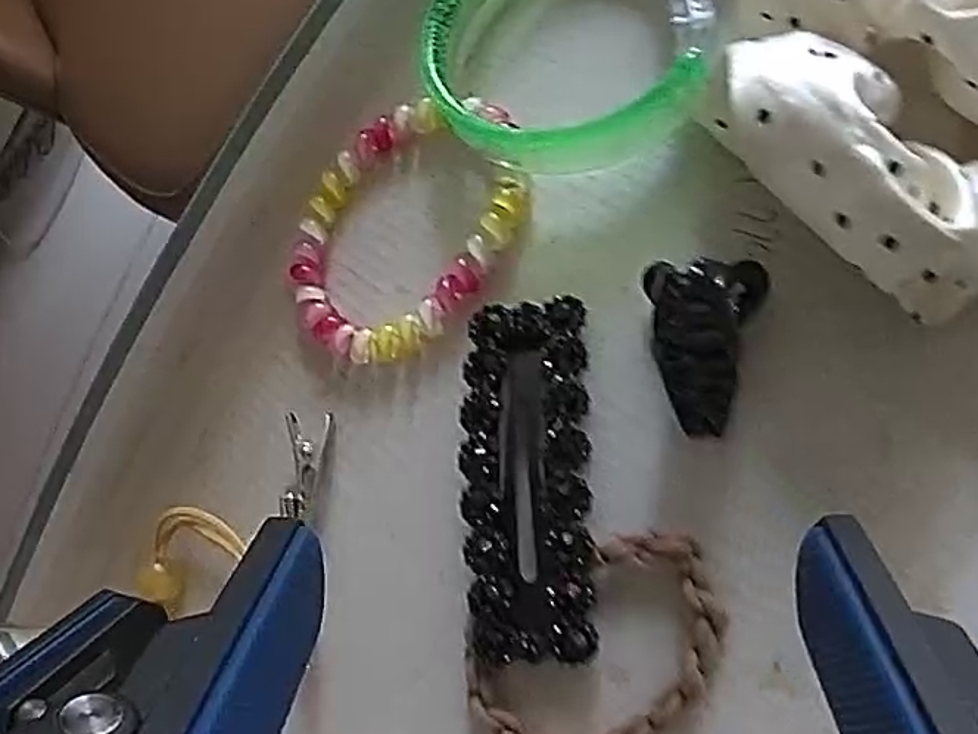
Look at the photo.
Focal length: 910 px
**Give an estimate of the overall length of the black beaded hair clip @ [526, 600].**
around 7.9cm

